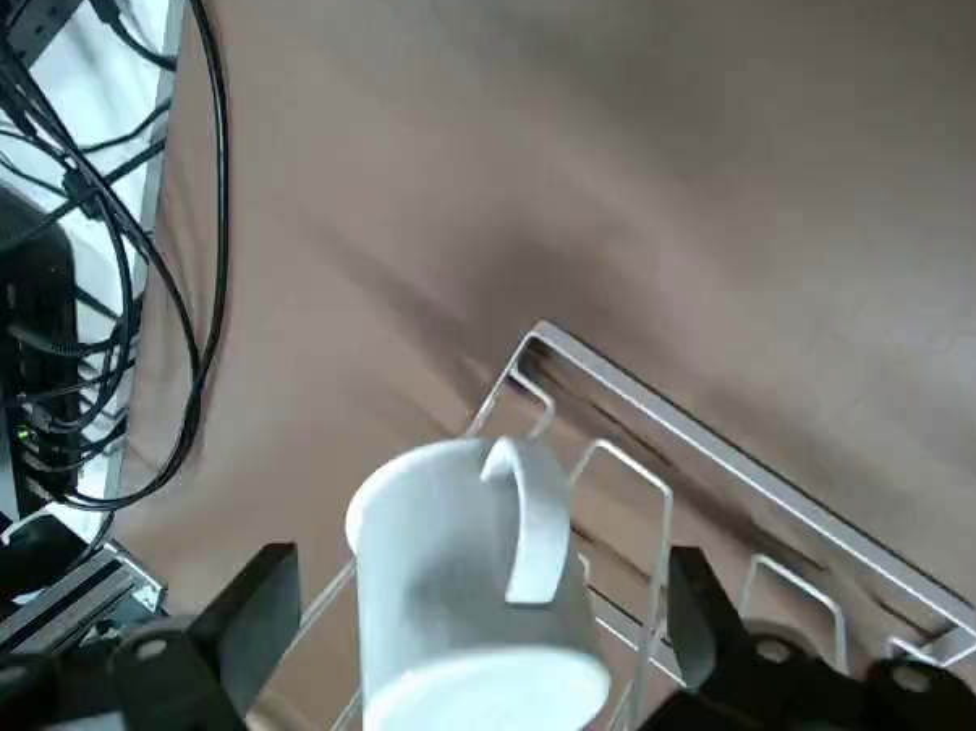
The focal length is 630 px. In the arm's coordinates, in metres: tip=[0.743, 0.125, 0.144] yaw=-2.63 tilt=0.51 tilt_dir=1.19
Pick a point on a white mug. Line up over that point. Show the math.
White mug: at (478, 595)
Going straight down, the gripper lands at: (487, 554)
Gap right in the image ≈ 0.003 m
Gap up in the image ≈ -0.004 m
Image right, in the arm's axes = (cos(yaw), sin(yaw)) = (cos(-2.63), sin(-2.63)) = (-0.872, -0.490)
Image up, in the arm's axes = (-sin(yaw), cos(yaw)) = (0.490, -0.872)
Move = gap right × image right + gap up × image up = 0.003 × (-0.872, -0.490) + (-0.004) × (0.490, -0.872) = (-0.005, 0.002) m
New position = tip + move = (0.743, 0.125) + (-0.005, 0.002) = (0.738, 0.127) m
Length of the move = √((-0.005)² + 0.002²) = 0.005 m
Lined up before the move (within 0.02 m)? 0.005 < 0.02, so yes
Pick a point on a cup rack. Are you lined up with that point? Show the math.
Cup rack: at (763, 479)
Going straight down, the gripper lands at: (487, 554)
Gap right in the image ≈ 0.060 m
Gap up in the image ≈ -0.052 m, ignoring height (the point only appears above the landing spot because of the viewpoint)
Image right, in the arm's axes = (cos(yaw), sin(yaw)) = (cos(-2.63), sin(-2.63)) = (-0.872, -0.490)
Image up, in the arm's axes = (-sin(yaw), cos(yaw)) = (0.490, -0.872)
Move = gap right × image right + gap up × image up = 0.060 × (-0.872, -0.490) + (-0.052) × (0.490, -0.872) = (-0.078, 0.016) m
New position = tip + move = (0.743, 0.125) + (-0.078, 0.016) = (0.665, 0.141) m
Length of the move = √((-0.078)² + 0.016²) = 0.080 m
Lined up (within 0.02 m)? 0.080 ≥ 0.02, so no
